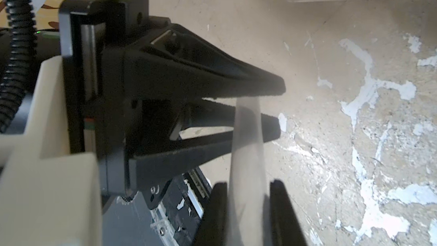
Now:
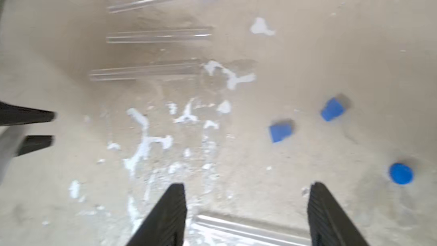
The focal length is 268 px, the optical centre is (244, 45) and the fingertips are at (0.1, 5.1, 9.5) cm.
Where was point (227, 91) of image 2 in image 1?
out of view
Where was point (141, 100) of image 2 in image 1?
[359, 29]
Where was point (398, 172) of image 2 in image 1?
out of view
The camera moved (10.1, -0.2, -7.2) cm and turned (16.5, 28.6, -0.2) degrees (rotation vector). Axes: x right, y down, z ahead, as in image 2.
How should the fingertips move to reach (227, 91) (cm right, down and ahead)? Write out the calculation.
In image 1: out of view, so can't triangulate
Estimated depth ≈ 30.4 cm
Right of the camera ≈ -1.9 cm
Down from the camera ≈ 4.8 cm
From the fingertips = (right, down, depth) - fingertips = (-1.9, 4.8, 30.4) - (0.1, 5.1, 9.5) = (-2.0, -0.3, 20.9) cm
Between the fingers? no
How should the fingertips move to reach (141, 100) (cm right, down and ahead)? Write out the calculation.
In image 1: (359, 29)
Lens distortion: small
Corrected for the turn = (359, 29) rotated by (-16.5, -28.6, 0.2) degrees = (219, 107)
Disparity in x = 219 - 141 = 78 px
Pixels from centre = 219 - 244 = -25 px
Depth = (focal length * move right - pixels from centre * move ahead) / disparity = (268 * 10.1 - (-25) * (-7.2)) / 78 = (2706.8 - 180) / 78 = 2526.8 / 78 = 32.4 cm
Right of the camera ≈ -12.4 cm
Down from the camera ≈ 6.2 cm
From the fingertips = (right, down, depth) - fingertips = (-12.4, 6.2, 32.4) - (0.1, 5.1, 9.5) = (-12.5, 1.1, 22.9) cm
Between the fingers? no
